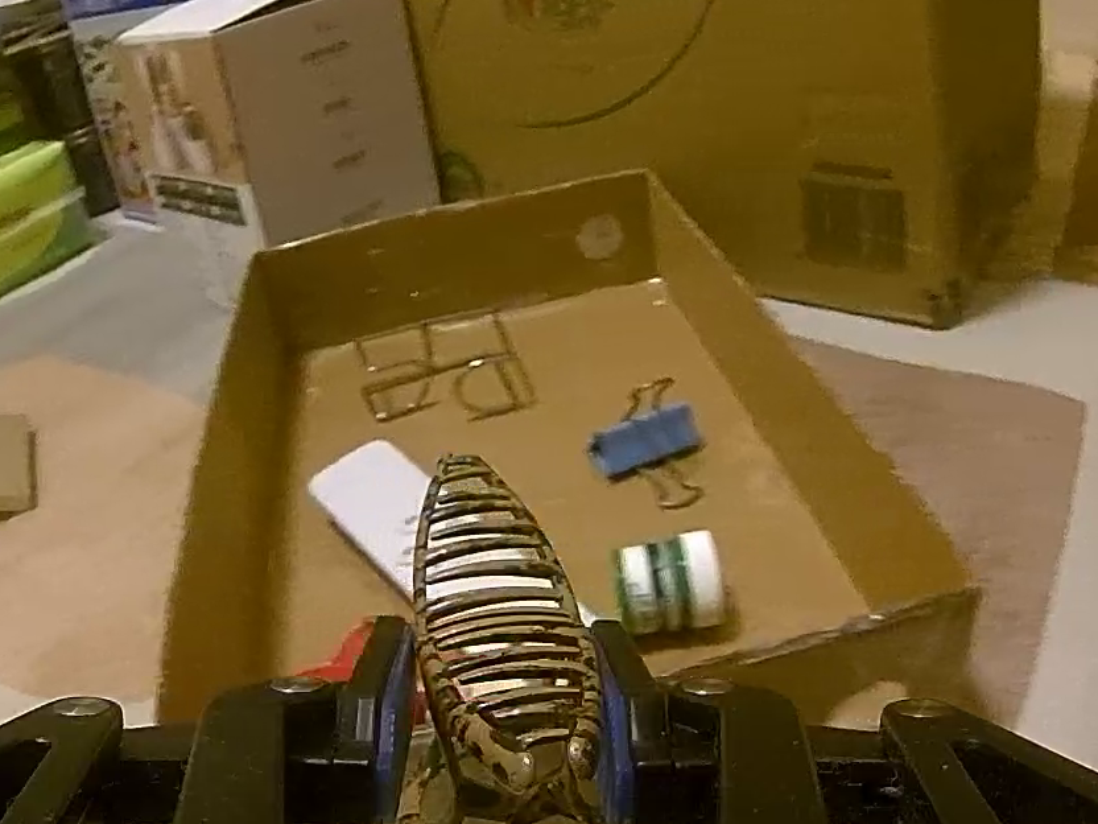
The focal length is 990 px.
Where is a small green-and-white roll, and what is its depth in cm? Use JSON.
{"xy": [671, 580], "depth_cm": 30.1}
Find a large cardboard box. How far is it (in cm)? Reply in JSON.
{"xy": [684, 21], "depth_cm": 44.7}
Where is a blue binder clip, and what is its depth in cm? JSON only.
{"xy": [644, 444], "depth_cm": 39.0}
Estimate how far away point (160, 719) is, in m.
0.230
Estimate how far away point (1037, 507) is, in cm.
33.2
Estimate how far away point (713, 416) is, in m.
0.415
